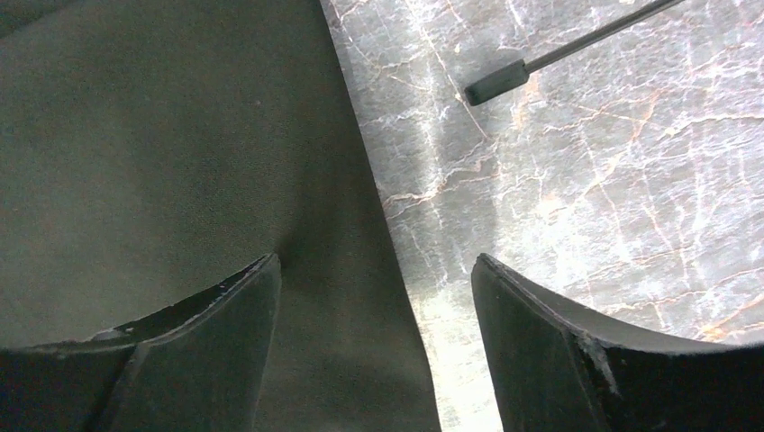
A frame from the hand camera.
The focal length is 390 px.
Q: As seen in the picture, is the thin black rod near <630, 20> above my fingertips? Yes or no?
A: Yes.
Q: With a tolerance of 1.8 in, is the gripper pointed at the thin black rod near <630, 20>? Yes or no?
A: No.
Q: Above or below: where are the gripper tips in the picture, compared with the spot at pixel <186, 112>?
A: Below.
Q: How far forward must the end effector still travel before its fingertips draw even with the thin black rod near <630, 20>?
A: ~0.066 m.
